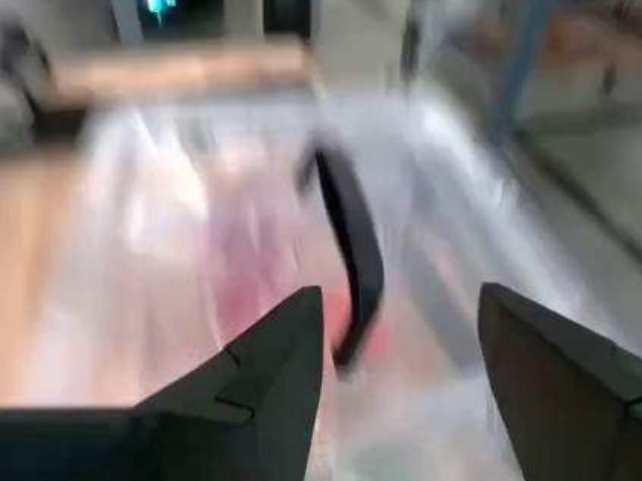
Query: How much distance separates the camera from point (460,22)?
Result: 162.0 cm.
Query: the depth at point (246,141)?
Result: 54.7 cm.
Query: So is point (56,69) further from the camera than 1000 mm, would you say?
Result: Nope.
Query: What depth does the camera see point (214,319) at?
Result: 36.9 cm.
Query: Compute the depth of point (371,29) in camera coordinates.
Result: 286.4 cm.
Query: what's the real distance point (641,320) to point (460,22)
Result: 109.1 cm.
